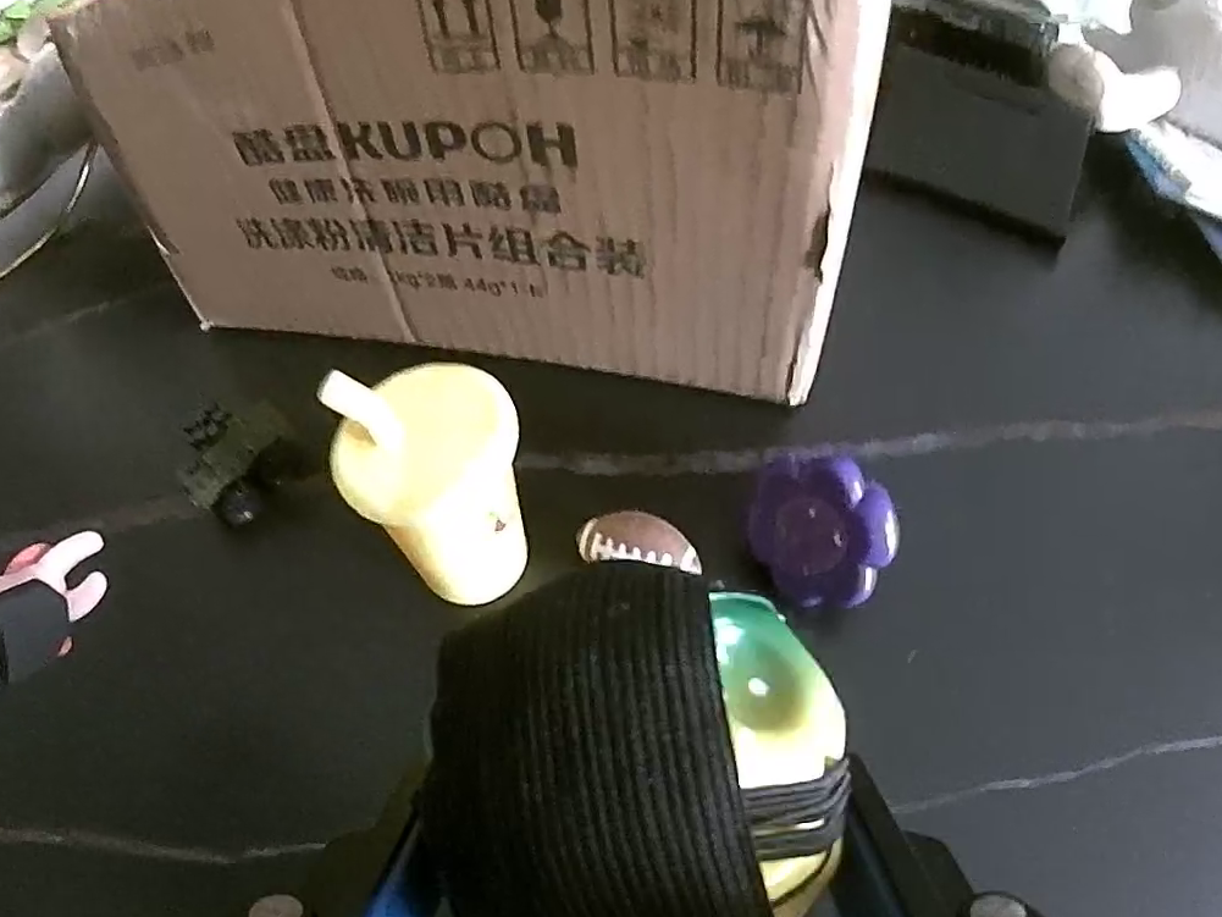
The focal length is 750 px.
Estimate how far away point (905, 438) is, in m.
0.22
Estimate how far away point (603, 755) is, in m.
0.08
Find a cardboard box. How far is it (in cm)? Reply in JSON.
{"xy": [532, 97], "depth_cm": 14.5}
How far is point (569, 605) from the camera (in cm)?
8.9
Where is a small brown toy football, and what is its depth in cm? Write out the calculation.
Location: (634, 537)
Endpoints: (579, 532), (691, 545)
Size in the image = sqrt((691 - 579)^2 + (545 - 532)^2) = 113 px
Actual size: about 2.9 cm
Depth = focal length * actual size / size in the image = 750 * 2.9 / 113 = 19.2 cm
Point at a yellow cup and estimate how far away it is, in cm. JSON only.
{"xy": [424, 449], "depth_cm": 15.7}
